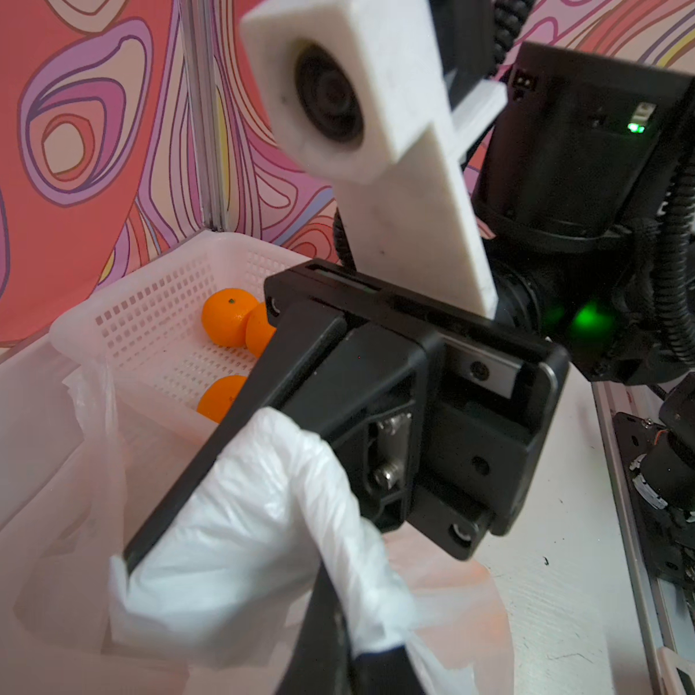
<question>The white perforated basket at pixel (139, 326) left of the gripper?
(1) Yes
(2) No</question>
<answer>1</answer>
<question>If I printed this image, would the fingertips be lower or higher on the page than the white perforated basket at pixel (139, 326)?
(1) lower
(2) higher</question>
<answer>1</answer>
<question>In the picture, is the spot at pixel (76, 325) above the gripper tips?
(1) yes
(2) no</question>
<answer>1</answer>
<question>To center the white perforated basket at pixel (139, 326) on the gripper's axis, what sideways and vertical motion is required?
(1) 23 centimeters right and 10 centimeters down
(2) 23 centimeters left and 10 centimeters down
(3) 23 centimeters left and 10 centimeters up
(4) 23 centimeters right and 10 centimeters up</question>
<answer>2</answer>
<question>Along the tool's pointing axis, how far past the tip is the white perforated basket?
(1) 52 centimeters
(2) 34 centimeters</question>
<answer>2</answer>
